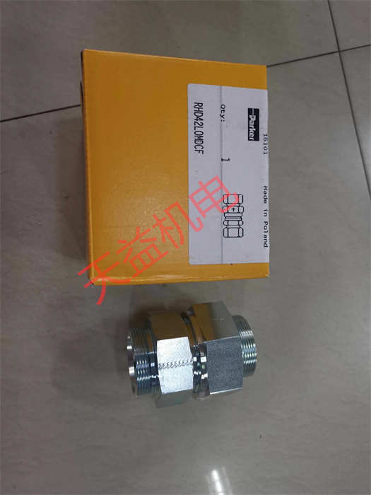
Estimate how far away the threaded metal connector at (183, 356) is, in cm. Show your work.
Opposite edges: (126, 347), (257, 348)
Actual size ≈ 10.8 cm
Size in the image = √((257 − 126)² + (348 − 347)²) = 131 px
Focal length ≈ 370 px
Depth = focal length × actual size / size in the image = 370 × 10.8 / 131 = 30.5 cm
